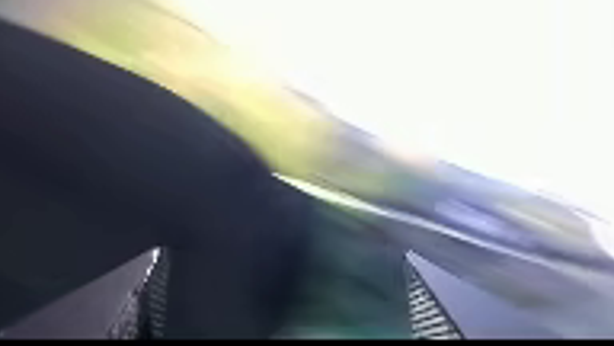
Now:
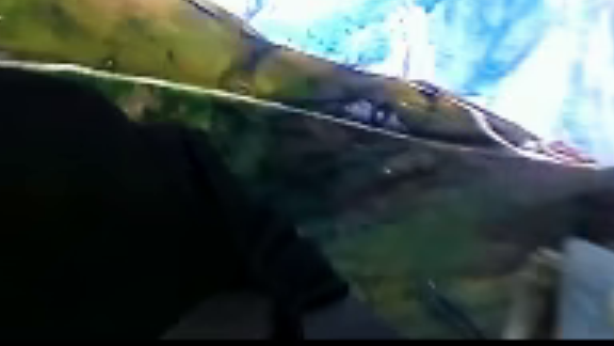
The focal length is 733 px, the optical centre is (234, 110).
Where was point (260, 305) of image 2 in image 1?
on the gripper
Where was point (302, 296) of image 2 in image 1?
on the gripper
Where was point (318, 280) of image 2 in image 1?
on the gripper
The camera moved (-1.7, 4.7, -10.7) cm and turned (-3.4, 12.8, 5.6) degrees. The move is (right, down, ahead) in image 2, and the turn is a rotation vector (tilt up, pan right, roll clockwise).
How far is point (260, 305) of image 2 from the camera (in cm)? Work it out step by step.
Match in image 1: it moves with the camera, so can't triangulate
Depth by eye ≈ 12.9 cm
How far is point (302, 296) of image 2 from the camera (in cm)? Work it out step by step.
Match in image 1: it moves with the camera, so can't triangulate
Depth by eye ≈ 13.6 cm
